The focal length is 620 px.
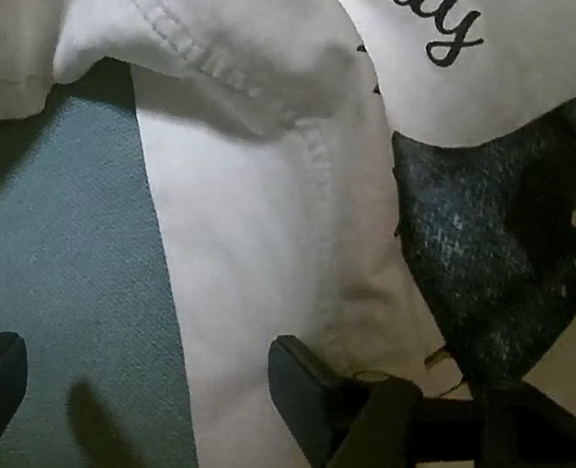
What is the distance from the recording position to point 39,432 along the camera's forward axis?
0.606ft

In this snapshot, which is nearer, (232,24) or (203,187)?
(232,24)

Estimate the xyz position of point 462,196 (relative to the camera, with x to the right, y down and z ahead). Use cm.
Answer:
(4.8, -1.0, 16.4)

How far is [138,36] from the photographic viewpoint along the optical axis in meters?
0.16

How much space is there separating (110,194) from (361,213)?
0.08 metres

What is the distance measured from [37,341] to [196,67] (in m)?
0.10

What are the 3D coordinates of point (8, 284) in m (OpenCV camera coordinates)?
(-0.096, 0.018, 0.199)

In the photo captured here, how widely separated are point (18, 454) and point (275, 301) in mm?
102

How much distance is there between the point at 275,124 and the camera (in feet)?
0.54

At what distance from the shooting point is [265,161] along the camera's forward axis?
17.0 cm

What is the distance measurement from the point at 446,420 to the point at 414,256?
7.9 centimetres

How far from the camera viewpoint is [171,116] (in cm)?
18.3

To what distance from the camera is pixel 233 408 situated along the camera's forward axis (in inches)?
6.83

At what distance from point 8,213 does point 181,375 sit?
0.09 m

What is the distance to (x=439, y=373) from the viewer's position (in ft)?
0.53

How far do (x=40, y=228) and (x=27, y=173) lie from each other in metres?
0.02

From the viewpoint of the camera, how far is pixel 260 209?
0.17 metres

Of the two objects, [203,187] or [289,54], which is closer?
[289,54]

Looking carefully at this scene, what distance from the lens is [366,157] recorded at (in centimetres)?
16.2

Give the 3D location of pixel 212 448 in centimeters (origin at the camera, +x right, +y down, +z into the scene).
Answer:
(-2.0, 6.2, 17.2)
